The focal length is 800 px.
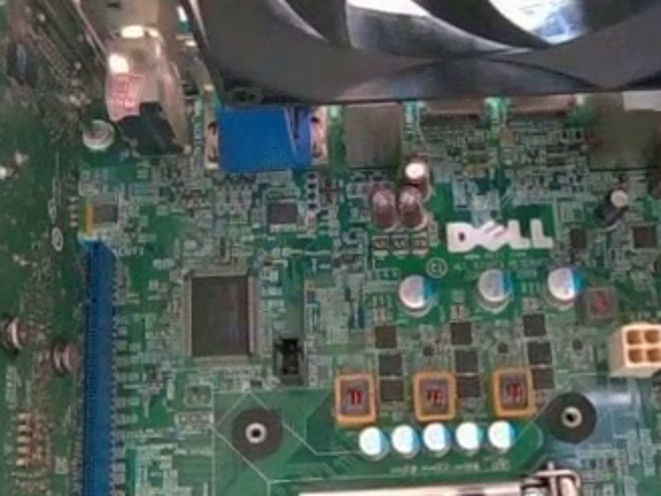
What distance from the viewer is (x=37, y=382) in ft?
0.52

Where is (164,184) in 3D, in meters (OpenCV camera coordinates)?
(-0.042, -0.016, 0.210)

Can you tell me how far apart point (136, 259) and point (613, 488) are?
5.07 inches

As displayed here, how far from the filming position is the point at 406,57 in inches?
6.11

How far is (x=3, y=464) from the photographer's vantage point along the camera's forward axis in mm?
141

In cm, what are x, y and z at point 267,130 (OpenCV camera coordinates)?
(-1.4, -2.7, 19.1)

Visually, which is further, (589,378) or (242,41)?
(589,378)

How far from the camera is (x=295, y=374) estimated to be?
0.595 feet

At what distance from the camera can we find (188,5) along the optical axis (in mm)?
128

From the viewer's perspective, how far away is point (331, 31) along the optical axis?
0.15 meters

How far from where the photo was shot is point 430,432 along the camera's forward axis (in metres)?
0.18

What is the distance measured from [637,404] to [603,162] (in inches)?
2.43

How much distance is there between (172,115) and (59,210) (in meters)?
0.04

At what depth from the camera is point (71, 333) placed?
0.18m

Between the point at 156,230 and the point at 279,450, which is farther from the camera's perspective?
the point at 156,230

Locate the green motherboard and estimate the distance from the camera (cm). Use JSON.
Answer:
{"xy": [349, 303], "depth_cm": 19.6}
